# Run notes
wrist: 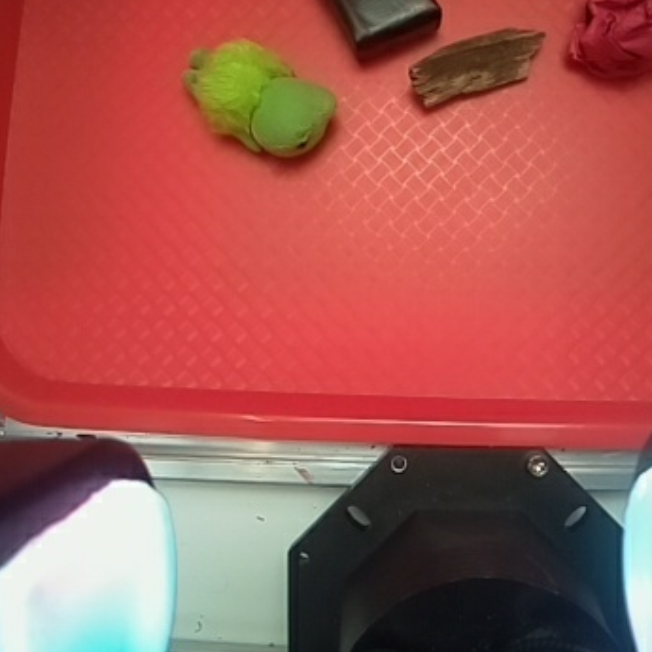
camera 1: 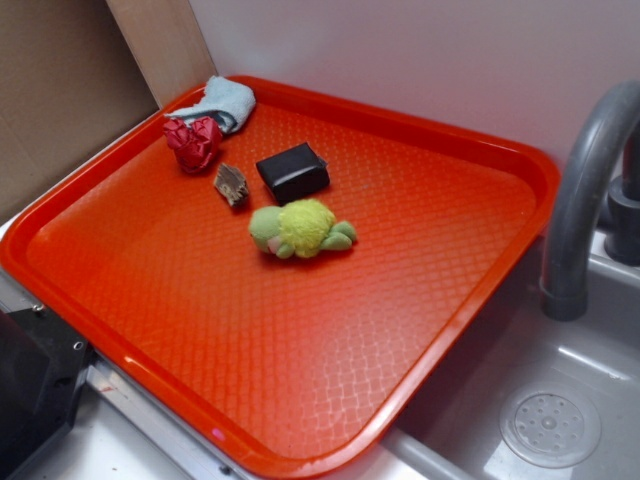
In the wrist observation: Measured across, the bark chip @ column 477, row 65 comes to 1.0 inches.
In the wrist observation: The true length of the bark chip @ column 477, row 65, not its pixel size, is 2.6 inches.
